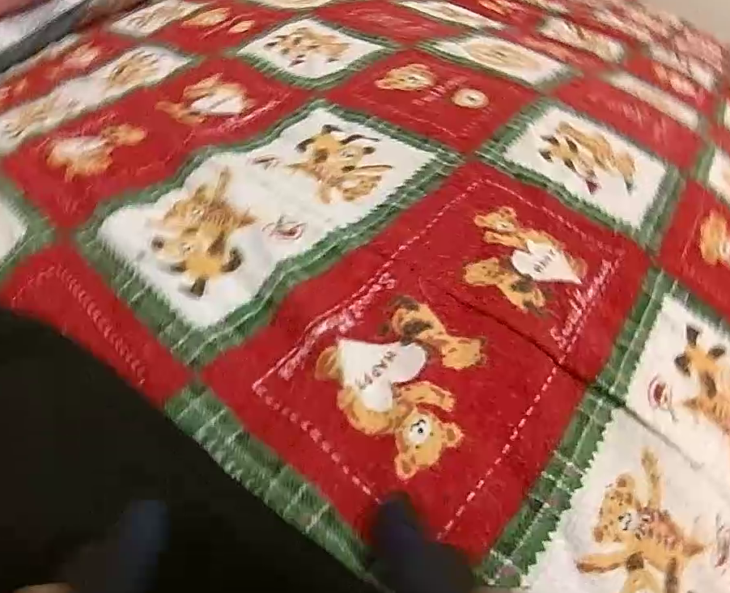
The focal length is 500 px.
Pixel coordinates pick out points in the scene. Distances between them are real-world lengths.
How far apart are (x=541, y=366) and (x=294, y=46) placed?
0.272 meters

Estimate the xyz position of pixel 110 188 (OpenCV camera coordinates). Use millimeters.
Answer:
(-111, -52, 200)

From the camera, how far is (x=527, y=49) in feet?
1.136

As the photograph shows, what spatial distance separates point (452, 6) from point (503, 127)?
25.7 cm

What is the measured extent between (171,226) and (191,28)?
10.38 inches

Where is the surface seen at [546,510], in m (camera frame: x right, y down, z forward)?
(0.052, 0.055, 0.120)

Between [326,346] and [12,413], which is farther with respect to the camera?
[326,346]

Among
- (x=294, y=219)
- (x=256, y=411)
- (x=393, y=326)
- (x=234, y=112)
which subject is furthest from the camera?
(x=234, y=112)

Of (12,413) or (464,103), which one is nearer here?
(12,413)

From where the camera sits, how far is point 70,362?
12.5 cm

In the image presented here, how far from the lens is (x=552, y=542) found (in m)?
0.114

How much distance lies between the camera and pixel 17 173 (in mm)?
208

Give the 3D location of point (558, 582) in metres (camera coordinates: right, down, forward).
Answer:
(0.054, 0.070, 0.107)

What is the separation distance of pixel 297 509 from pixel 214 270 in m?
0.091

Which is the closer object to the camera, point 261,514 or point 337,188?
point 261,514

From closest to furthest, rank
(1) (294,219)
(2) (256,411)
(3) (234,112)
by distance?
(2) (256,411)
(1) (294,219)
(3) (234,112)

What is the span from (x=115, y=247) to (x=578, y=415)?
6.86 inches

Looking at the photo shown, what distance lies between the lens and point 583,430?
137 millimetres

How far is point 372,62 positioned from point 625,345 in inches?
9.10

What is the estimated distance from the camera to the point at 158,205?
7.60 inches

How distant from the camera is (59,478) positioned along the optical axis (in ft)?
0.333

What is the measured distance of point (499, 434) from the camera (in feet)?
0.440

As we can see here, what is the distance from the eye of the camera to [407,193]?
20.6 cm
